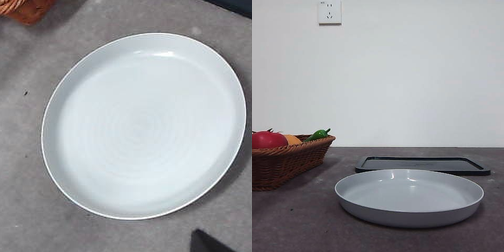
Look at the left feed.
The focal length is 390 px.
For the plate at (143, 125), the width is 7.3 inches.
In camera coordinates, the plate at (143, 125) has a depth of 14.3 inches.
